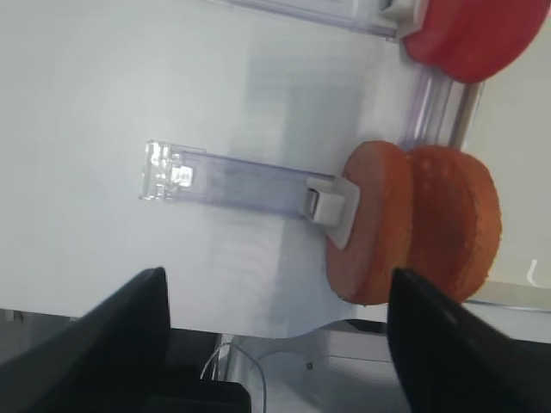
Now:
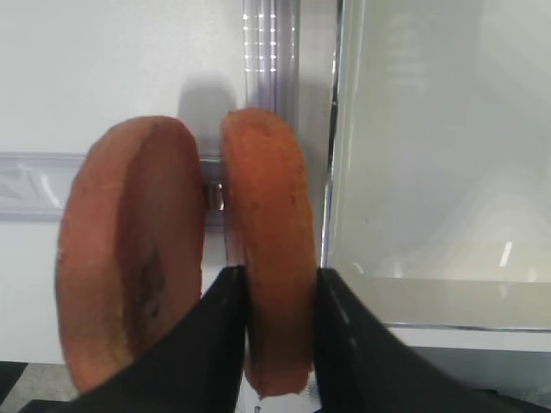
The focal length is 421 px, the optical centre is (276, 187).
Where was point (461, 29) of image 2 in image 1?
[514, 125]
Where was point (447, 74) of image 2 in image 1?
[504, 148]
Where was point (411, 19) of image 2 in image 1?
[490, 115]
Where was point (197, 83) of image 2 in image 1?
[366, 131]
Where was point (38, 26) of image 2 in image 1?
[281, 82]
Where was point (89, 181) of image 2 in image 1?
[391, 163]
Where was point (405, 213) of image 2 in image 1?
hidden
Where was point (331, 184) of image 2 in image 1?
hidden
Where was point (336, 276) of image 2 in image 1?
on the gripper
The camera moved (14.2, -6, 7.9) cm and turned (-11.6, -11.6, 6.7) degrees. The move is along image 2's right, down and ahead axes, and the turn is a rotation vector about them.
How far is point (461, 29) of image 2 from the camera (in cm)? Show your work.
Same point in image 1: (514, 125)
Lens distortion: small
Without the rotation = (514, 125) rotated by (11.6, 11.6, -6.7) degrees = (648, -24)
Shift in x = 648 - 461 = 187 px
Pixels from centre = 648 - 276 = 372 px
Depth = (focal length * move right - pixels from centre * move ahead) / shift = (421 * 14.2 - 372 * 7.9) / 187 = (5978.2 - 2938.8) / 187 = 3039.4 / 187 = 16.3 cm
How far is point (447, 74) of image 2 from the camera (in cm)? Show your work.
Same point in image 1: (504, 148)
Lens distortion: small
Without the rotation = (504, 148) rotated by (11.6, 11.6, -6.7) degrees = (633, 8)
Shift in x = 633 - 447 = 186 px
Pixels from centre = 633 - 276 = 357 px
Depth = (focal length * move right - pixels from centre * move ahead) / shift = (421 * 14.2 - 357 * 7.9) / 186 = (5978.2 - 2820.3) / 186 = 3157.9 / 186 = 17.0 cm
